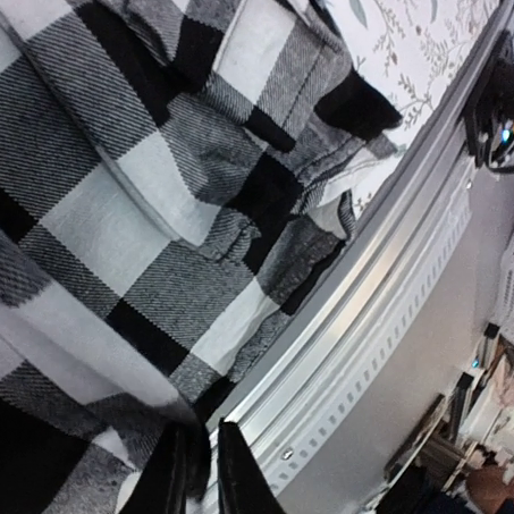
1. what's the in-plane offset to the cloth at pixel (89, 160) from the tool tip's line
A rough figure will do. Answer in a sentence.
The offset is 33 mm left and 62 mm up.
